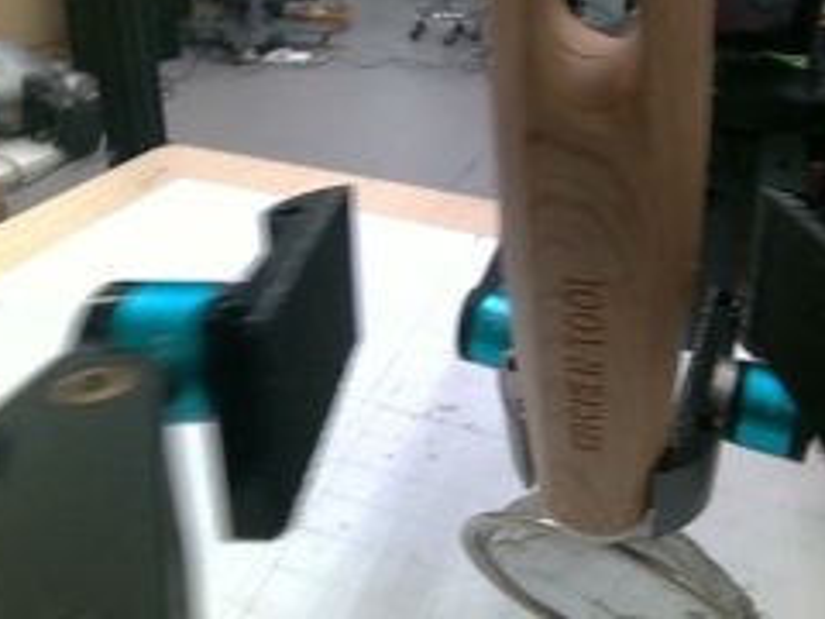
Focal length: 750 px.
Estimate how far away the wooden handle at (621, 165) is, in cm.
7.8
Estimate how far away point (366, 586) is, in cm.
28.1
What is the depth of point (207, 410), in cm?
7.9
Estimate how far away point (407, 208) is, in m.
0.60
